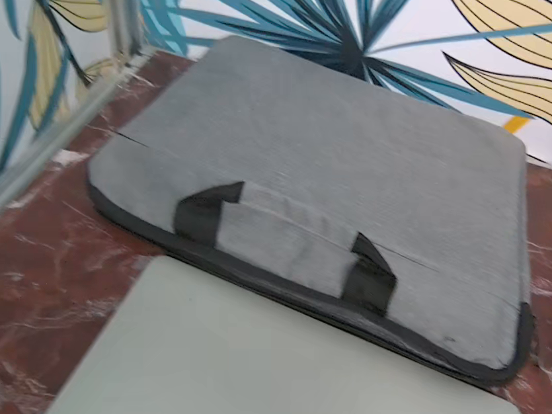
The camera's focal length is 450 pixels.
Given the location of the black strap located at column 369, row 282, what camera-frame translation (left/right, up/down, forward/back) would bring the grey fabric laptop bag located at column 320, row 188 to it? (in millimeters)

Right by 33 mm, then down by 70 mm, then back by 74 mm

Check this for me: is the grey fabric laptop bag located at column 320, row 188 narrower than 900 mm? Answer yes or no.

Yes

